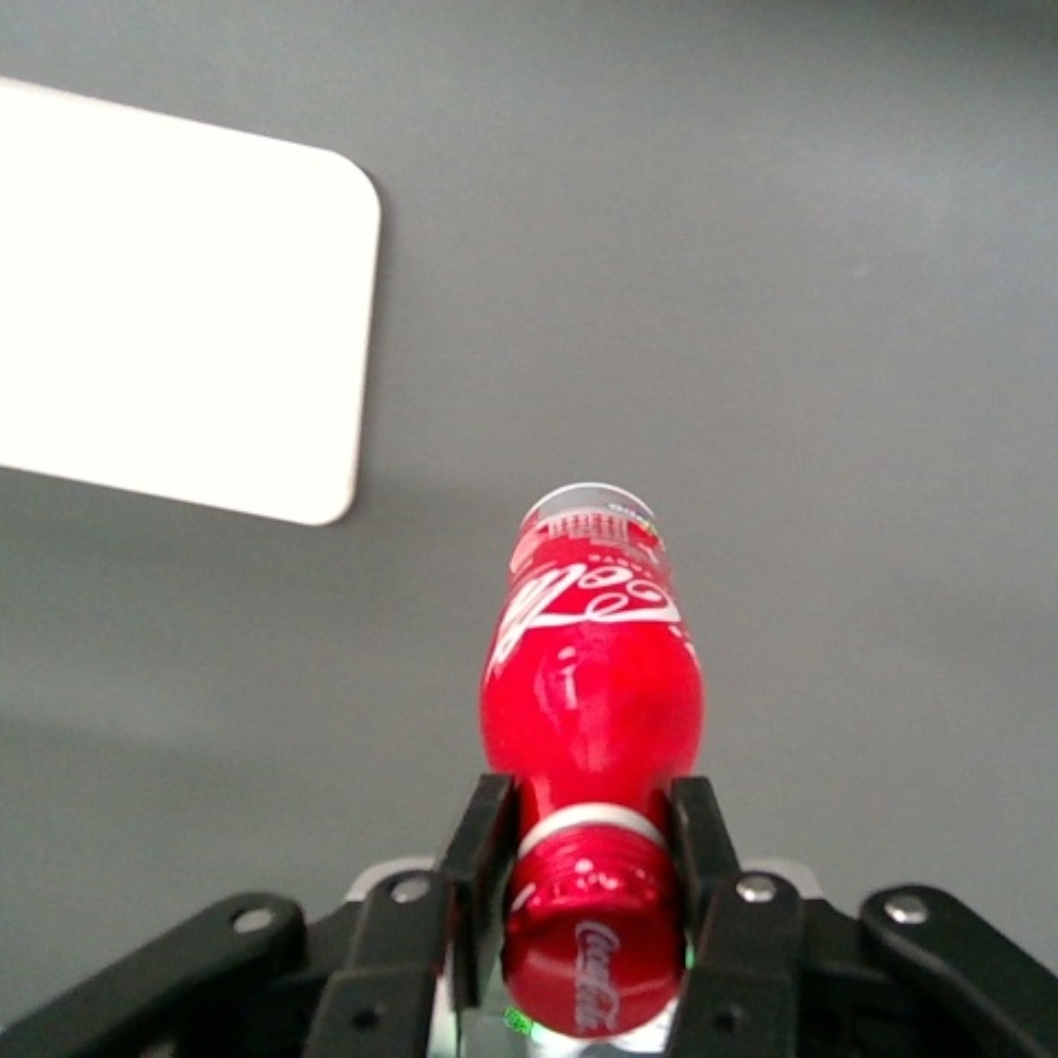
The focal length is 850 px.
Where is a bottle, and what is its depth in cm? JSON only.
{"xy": [591, 682], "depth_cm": 16.6}
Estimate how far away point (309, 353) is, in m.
0.61
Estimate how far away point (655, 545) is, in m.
0.24
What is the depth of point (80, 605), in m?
0.67
